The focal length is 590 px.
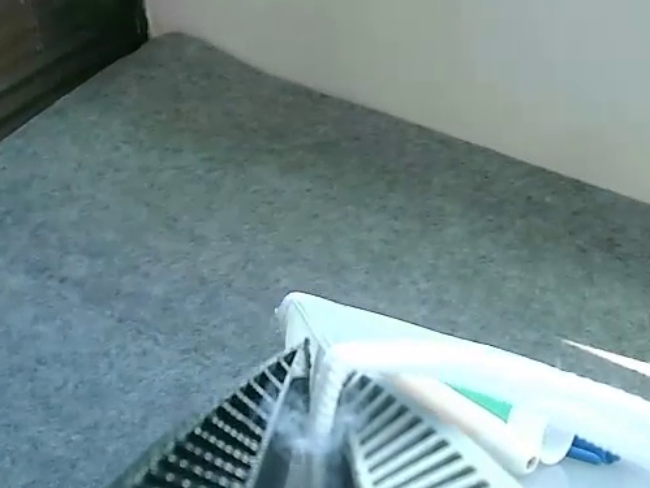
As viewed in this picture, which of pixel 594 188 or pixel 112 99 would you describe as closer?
pixel 594 188

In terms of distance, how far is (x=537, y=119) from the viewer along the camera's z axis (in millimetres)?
475

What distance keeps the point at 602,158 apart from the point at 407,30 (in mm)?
186

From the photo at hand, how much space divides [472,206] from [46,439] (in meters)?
0.339

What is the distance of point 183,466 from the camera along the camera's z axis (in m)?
0.092

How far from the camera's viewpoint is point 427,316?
40.0 cm

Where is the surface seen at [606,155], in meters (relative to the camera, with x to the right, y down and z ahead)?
(0.223, -0.070, 0.467)

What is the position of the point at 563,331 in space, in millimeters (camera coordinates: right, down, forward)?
(161, 59, 395)

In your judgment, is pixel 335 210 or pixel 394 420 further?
pixel 335 210

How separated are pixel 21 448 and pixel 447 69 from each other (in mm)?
404

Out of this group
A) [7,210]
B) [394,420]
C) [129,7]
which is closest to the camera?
[394,420]

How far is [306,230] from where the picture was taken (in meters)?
0.448

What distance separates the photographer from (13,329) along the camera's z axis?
15.27 inches

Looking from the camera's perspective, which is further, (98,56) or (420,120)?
(98,56)

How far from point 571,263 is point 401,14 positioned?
23.3 cm

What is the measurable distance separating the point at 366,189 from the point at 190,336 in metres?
0.186

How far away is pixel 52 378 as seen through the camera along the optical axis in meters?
0.365

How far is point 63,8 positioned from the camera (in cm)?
54.8

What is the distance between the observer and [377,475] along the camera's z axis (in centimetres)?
9.2

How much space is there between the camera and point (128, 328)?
15.35 inches

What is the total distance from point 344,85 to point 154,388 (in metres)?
0.321

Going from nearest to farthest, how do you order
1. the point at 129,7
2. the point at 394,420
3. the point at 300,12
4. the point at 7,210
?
the point at 394,420, the point at 7,210, the point at 300,12, the point at 129,7

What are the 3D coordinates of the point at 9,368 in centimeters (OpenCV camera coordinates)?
(-19.6, 7.8, 36.9)
